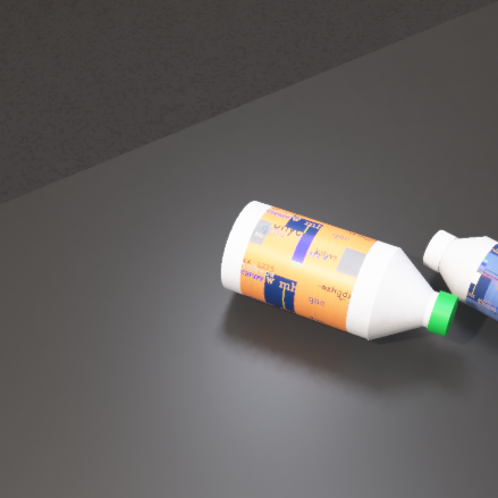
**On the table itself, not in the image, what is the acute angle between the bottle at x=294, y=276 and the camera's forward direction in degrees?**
63 deg.

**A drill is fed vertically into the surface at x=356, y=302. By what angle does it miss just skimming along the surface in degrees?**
32 deg.

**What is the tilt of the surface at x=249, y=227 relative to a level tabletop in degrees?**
15 deg.

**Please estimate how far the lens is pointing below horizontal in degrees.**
49 deg.

